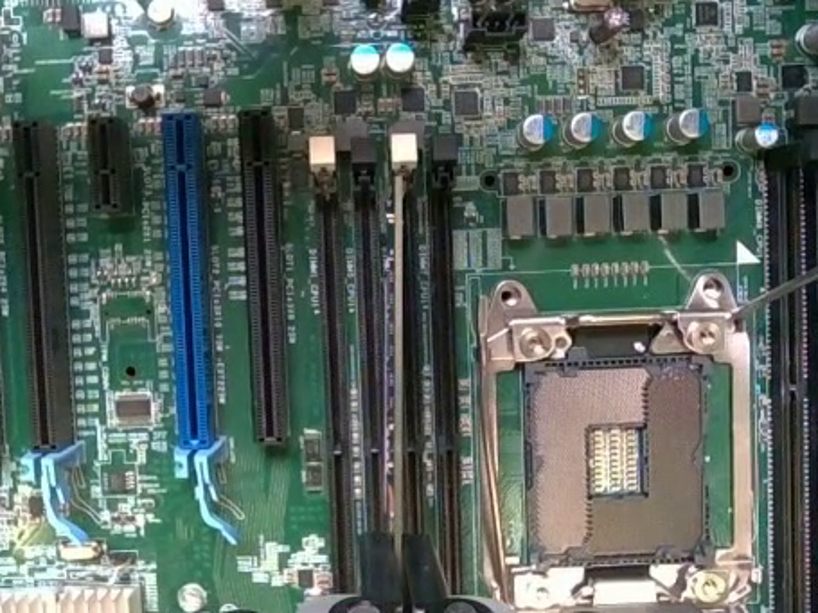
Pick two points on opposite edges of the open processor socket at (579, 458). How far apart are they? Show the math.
Actual span: about 7.7 cm
Endpoints: (479, 462), (752, 453)
Span in pixels = sqrt((752 - 479)^2 + (462 - 453)^2) = 273 px
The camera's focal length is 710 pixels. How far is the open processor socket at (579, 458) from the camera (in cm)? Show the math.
Distance = focal length * actual span / span in pixels = 710 * 7.7 / 273 = 20.0 cm
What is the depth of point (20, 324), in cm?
20.0
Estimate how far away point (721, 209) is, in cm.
18.9
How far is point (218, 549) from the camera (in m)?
0.201
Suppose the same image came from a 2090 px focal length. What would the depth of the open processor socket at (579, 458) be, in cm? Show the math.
Distance = focal length * actual span / span in pixels = 2090 * 7.7 / 273 = 58.9 cm
